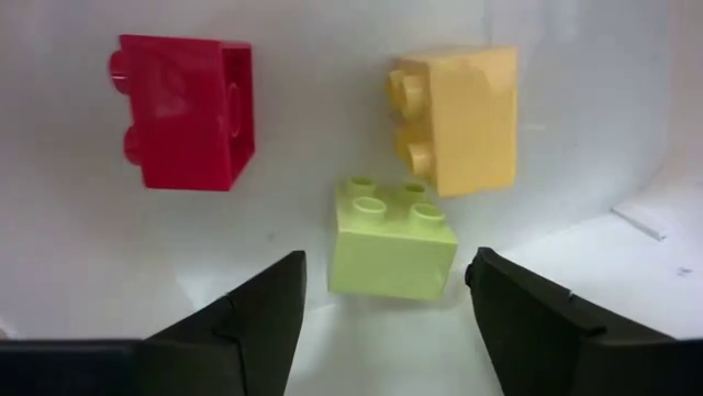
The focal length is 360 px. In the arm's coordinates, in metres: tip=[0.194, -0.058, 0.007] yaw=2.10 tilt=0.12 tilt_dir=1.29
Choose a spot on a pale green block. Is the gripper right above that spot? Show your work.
Pale green block: pixel (397, 243)
Going straight down, the gripper lands at: (387, 263)
Offset right in the picture ~ 0.000 m
Offset up in the picture ~ 0.013 m
Picture right, in the arm's axes = (cos(yaw), sin(yaw)) = (cos(2.10), sin(2.10)) = (-0.505, 0.863)
Picture up, in the arm's axes = (-sin(yaw), cos(yaw)) = (-0.863, -0.505)
Move = offset right * picture right + offset up * picture up = 0.000 * (-0.505, 0.863) + 0.013 * (-0.863, -0.505) = (-0.011, -0.007) m
Goal = tip + move = (0.194, -0.058) + (-0.011, -0.007) = (0.183, -0.065) m
Length of the move = sqrt((-0.011)**2 + (-0.007)**2) = 0.013 m
Lined up (within 0.02 m)? 0.013 < 0.02, so yes
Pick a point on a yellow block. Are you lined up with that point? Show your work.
Yellow block: pixel (453, 86)
Going straight down, the gripper lands at: (387, 263)
Offset right in the picture ~ 0.009 m
Offset up in the picture ~ 0.054 m
Picture right, in the arm's axes = (cos(yaw), sin(yaw)) = (cos(2.10), sin(2.10)) = (-0.505, 0.863)
Picture up, in the arm's axes = (-sin(yaw), cos(yaw)) = (-0.863, -0.505)
Move = offset right * picture right + offset up * picture up = 0.009 * (-0.505, 0.863) + 0.054 * (-0.863, -0.505) = (-0.051, -0.020) m
Goal = tip + move = (0.194, -0.058) + (-0.051, -0.020) = (0.143, -0.078) m
Length of the move = sqrt((-0.051)**2 + (-0.020)**2) = 0.055 m
Lined up (within 0.02 m)? 0.055 >= 0.02, so no
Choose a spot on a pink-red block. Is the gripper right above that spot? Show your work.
Pink-red block: pixel (181, 77)
Going straight down, the gripper lands at: (387, 263)
Offset right in the picture ~ -0.047 m
Offset up in the picture ~ 0.056 m
Picture right, in the arm's axes = (cos(yaw), sin(yaw)) = (cos(2.10), sin(2.10)) = (-0.505, 0.863)
Picture up, in the arm's axes = (-sin(yaw), cos(yaw)) = (-0.863, -0.505)
Move = offset right * picture right + offset up * picture up = -0.047 * (-0.505, 0.863) + 0.056 * (-0.863, -0.505) = (-0.025, -0.069) m
Goal = tip + move = (0.194, -0.058) + (-0.025, -0.069) = (0.169, -0.127) m
Length of the move = sqrt((-0.025)**2 + (-0.069)**2) = 0.073 m
Lined up (within 0.02 m)? 0.073 >= 0.02, so no
